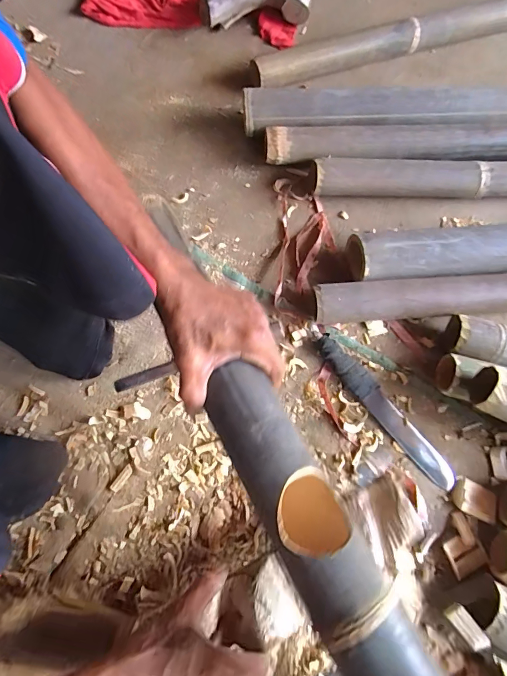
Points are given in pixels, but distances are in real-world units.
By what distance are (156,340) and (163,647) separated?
1.118 ft

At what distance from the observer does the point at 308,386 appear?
563mm

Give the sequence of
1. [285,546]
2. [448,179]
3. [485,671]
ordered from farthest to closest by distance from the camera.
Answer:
[448,179]
[485,671]
[285,546]

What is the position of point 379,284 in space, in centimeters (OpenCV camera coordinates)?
(18.1, -7.8, 55.2)

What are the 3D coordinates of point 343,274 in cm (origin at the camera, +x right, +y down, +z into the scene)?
(14.2, -10.2, 60.3)

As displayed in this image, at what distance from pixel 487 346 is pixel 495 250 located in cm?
14.3

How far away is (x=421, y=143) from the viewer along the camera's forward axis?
611 millimetres

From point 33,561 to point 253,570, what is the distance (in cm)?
26.4

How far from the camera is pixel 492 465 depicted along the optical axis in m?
0.537

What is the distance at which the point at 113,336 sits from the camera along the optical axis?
0.569 meters

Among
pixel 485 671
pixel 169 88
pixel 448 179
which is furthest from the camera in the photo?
pixel 169 88

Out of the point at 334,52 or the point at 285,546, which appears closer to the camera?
the point at 285,546

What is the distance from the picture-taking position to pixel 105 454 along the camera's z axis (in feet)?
1.742

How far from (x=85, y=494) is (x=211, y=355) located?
0.287 meters

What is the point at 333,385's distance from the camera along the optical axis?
56.5 centimetres

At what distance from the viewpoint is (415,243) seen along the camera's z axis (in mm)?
546

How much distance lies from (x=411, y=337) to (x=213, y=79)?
592mm

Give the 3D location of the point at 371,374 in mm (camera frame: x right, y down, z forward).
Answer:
(171, 50, 570)

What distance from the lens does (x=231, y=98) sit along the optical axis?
0.683 meters

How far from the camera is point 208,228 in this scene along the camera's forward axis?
2.052 feet

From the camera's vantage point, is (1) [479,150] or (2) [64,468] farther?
(1) [479,150]

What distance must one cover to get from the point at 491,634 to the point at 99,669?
1.314 ft
